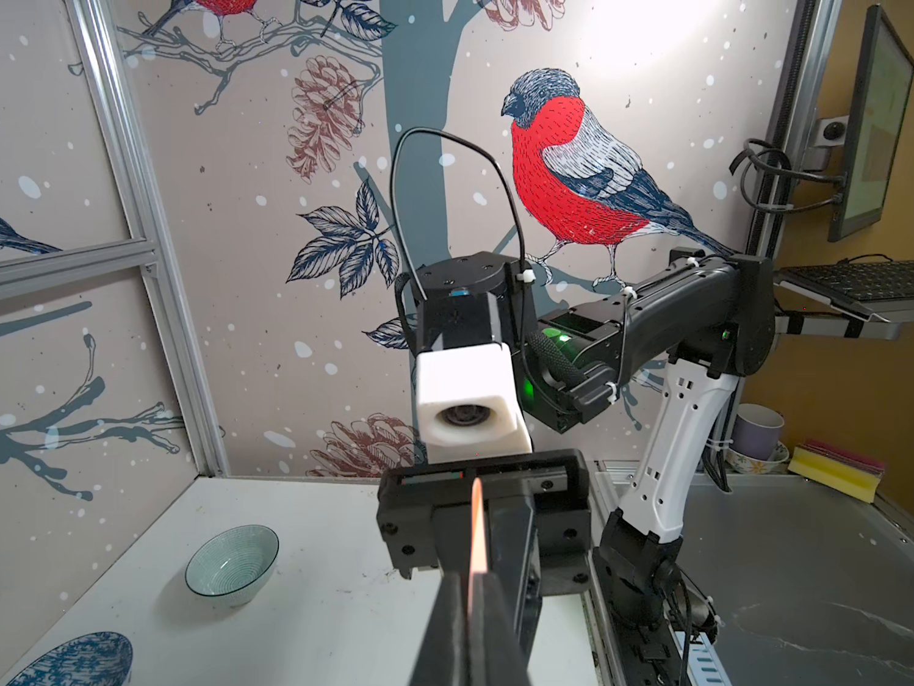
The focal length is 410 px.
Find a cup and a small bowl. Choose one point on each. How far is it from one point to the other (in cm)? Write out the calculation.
Cup: pixel (758, 420), depth ≈ 81.8 cm
Small bowl: pixel (229, 568), depth ≈ 59.3 cm
Gap in the image plane ≈ 93.4 cm
Depth gap = 81.8 − 59.3 = 22.5 cm
Straight-line distance = √(gap in the image plane² + depth gap²) = √(93.4² + 22.5²) = 96.1 cm
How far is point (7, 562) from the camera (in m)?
0.53
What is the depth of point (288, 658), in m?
0.50
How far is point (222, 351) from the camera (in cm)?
78.7
